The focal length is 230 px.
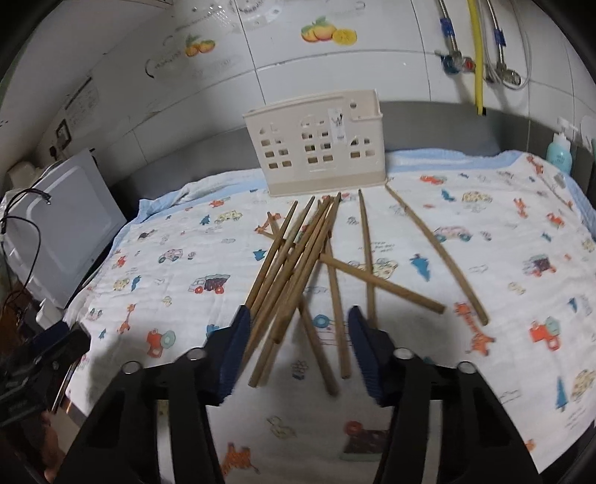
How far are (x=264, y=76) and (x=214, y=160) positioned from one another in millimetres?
203

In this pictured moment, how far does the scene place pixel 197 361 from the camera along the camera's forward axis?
71 millimetres

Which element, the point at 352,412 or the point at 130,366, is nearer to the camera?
the point at 130,366

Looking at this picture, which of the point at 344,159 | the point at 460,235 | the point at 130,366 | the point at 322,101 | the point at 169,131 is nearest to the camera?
the point at 130,366

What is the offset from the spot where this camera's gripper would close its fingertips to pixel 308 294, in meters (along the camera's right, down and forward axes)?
(0.010, 0.001, 0.079)

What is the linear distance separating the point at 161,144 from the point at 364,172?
0.455 meters

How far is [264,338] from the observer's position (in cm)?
18.2

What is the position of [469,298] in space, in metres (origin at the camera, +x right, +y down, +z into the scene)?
(0.149, 0.039, 0.155)

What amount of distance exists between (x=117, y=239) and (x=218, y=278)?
379mm

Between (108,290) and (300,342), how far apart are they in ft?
1.142

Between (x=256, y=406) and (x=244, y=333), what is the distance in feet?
0.275

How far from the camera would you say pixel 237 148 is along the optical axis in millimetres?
412

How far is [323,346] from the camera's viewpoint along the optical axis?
16.6 cm

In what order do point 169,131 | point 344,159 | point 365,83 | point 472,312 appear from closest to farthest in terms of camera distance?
point 472,312
point 344,159
point 365,83
point 169,131

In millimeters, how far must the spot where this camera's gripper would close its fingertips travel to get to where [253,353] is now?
74

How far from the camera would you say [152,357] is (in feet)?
0.602

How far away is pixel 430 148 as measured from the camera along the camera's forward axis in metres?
0.375

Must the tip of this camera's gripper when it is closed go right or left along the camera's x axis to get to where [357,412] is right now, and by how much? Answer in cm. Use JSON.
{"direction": "right", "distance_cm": 3.9}

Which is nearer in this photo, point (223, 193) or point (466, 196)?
point (466, 196)

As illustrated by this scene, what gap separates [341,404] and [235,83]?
1.656 ft

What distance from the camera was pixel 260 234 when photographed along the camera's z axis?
29.6cm

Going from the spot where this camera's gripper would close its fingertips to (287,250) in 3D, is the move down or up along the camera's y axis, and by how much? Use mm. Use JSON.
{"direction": "up", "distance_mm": 40}

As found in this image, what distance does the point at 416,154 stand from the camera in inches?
14.78

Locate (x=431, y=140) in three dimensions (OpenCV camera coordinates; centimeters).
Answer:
(27.1, -22.9, 36.4)

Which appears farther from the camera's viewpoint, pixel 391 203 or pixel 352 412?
pixel 391 203

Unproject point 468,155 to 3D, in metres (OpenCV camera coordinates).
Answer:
(0.375, -0.216, 0.366)

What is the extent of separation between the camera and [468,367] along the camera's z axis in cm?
6.0
